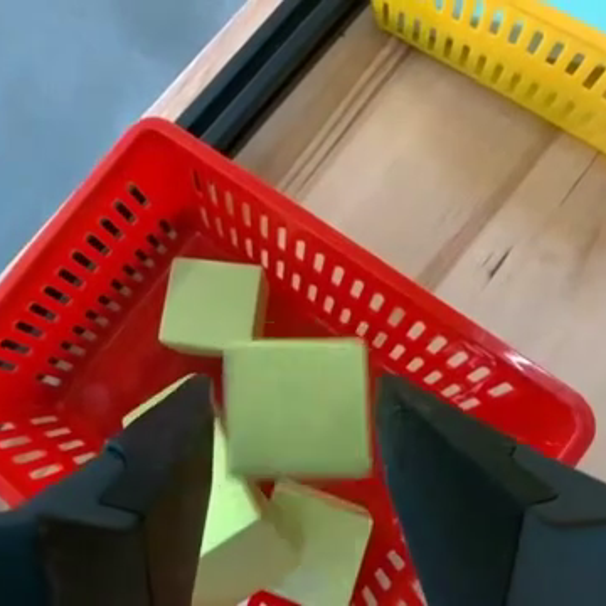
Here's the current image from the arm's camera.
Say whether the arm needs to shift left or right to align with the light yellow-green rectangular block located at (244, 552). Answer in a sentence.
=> To line up with the light yellow-green rectangular block located at (244, 552), the gripper must shift left.
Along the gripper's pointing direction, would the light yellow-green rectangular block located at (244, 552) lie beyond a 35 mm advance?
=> No.
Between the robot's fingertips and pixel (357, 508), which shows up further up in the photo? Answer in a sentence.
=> In the photo, the robot's fingertips appear further up.
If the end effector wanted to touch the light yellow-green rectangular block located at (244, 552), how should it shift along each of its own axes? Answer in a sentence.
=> The hand-frame displacement from the fingertips to the light yellow-green rectangular block located at (244, 552) is 12 mm to the left, 54 mm down and 16 mm forward.
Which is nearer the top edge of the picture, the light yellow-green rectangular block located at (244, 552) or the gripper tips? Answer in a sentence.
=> The gripper tips are nearer the top of the picture than the light yellow-green rectangular block located at (244, 552).
